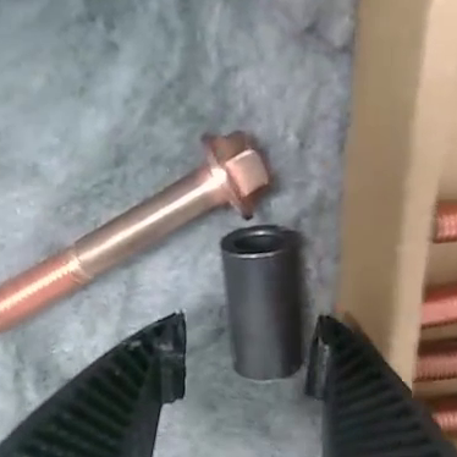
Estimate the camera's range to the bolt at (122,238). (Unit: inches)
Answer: The bolt at (122,238) appears at a camera distance of 4.8 in.
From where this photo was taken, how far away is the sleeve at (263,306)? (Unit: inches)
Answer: The distance from the camera to the sleeve at (263,306) is 4.9 in.
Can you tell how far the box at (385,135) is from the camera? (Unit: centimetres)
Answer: In this image, the depth of the box at (385,135) is roughly 10.1 cm.
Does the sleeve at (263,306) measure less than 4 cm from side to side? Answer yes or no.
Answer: Yes.
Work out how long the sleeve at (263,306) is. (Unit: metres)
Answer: Measured end to end, the sleeve at (263,306) is approximately 0.036 m.
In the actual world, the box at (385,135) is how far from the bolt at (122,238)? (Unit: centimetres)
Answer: The distance separating the box at (385,135) and the bolt at (122,238) is roughly 5.9 cm.
